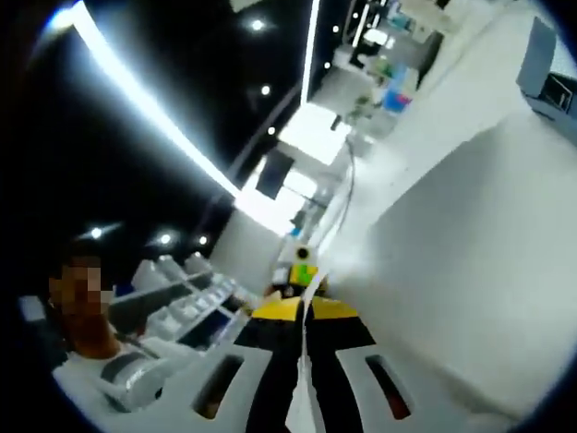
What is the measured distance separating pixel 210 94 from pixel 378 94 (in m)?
2.764

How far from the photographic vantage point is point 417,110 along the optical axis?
11.48 inches

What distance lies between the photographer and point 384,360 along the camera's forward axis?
47 mm

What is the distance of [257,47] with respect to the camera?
7.694 ft

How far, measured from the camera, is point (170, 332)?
4.081ft

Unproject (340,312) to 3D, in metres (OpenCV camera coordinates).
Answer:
(0.025, 0.048, 0.087)

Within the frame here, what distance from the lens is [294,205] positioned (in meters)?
4.609

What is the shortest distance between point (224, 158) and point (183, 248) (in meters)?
2.188

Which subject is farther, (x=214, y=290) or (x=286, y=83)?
(x=286, y=83)

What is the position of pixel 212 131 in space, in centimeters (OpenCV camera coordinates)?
(-129.9, -141.2, 292.1)

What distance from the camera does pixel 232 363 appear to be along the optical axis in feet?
0.171

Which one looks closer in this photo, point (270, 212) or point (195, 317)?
point (195, 317)

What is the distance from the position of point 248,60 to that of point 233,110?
3.143ft

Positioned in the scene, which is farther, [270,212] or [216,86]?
[270,212]

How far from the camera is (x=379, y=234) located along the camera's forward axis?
240mm

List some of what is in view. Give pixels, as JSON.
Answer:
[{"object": "paper", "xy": [306, 383]}]

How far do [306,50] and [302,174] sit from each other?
3047 millimetres

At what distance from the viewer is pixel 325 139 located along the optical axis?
468.9 cm
